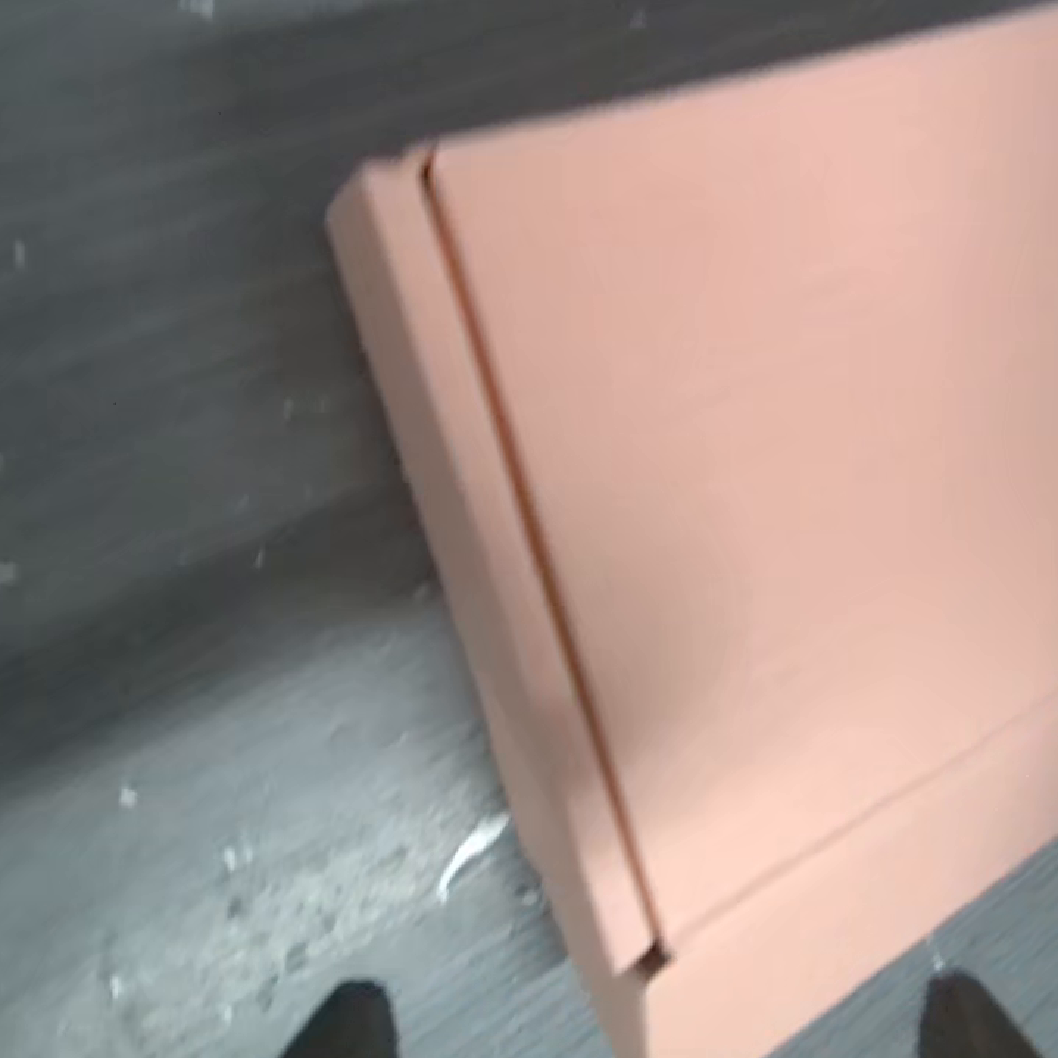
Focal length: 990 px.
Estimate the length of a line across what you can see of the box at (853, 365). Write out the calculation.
Real size ≈ 12.9 cm
Opposite edges: (761, 72), (1012, 868)
Size in the image = √((1012 − 761)² + (868 − 72)²) = 835 px
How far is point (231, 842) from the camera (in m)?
0.147
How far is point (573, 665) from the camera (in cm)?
12.3
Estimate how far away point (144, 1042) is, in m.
0.144
